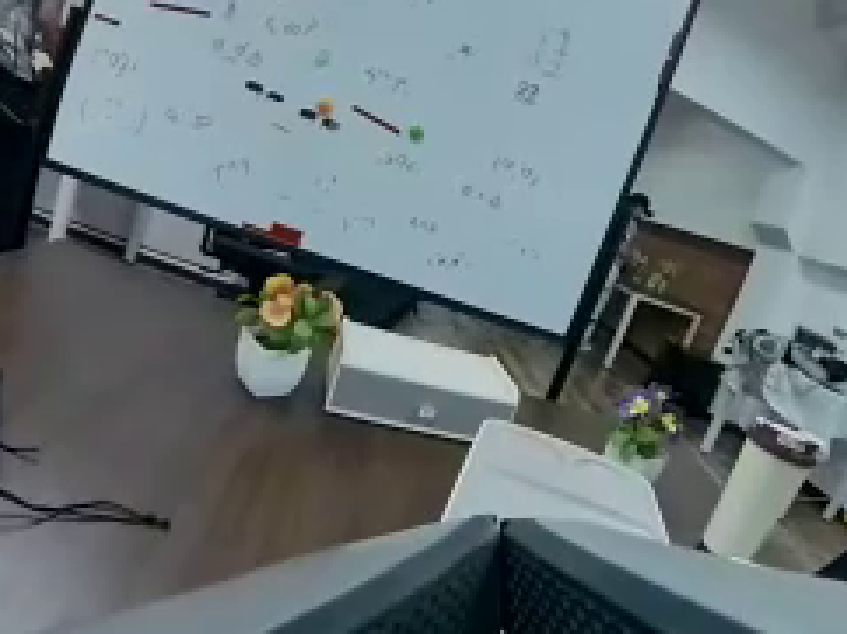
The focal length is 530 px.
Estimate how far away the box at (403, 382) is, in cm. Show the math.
True span ≈ 24.5 cm
Edge pixels: (329, 365), (516, 410)
Span in pixels = sqrt((516 - 329)^2 + (410 - 365)^2) = 192 px
Depth = focal length * true span / span in pixels = 530 * 24.5 / 192 = 67.6 cm
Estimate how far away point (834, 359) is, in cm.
256.9
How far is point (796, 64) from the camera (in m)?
3.47
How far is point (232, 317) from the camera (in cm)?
77.2
